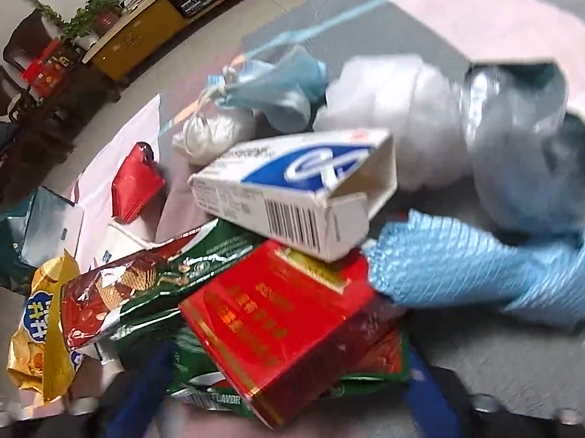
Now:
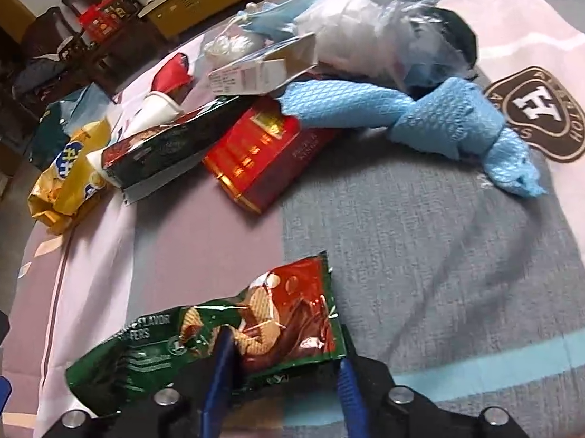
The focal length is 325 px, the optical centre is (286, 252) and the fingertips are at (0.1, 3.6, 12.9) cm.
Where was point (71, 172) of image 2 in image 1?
[47, 334]
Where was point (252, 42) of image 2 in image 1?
[240, 125]
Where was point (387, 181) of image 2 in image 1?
[489, 373]
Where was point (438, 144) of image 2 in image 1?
[557, 319]
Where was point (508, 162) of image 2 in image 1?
out of view
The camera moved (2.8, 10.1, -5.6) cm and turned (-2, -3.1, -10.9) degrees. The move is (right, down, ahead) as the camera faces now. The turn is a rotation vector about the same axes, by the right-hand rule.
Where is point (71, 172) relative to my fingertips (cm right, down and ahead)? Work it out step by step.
Same point in image 1: (47, 334)
Lens distortion: too large to triangulate
Depth by eye ≈ 24.4 cm
Right of the camera ≈ -19.7 cm
Down from the camera ≈ -7.4 cm
Offset = (right, down, depth) - fingertips = (-19.7, -7.4, 24.4) - (0.1, 3.6, 12.9) = (-19.8, -11.0, 11.5) cm
Is that point where the fingertips would close? no
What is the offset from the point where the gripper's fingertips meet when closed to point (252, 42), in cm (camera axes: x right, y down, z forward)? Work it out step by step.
Same point in image 1: (240, 125)
Lens distortion: too large to triangulate
Depth by eye ≈ 25.3 cm
Right of the camera ≈ -3.1 cm
Down from the camera ≈ -19.4 cm
Offset = (right, down, depth) - fingertips = (-3.1, -19.4, 25.3) - (0.1, 3.6, 12.9) = (-3.2, -23.0, 12.4) cm
Is that point where the fingertips would close? no
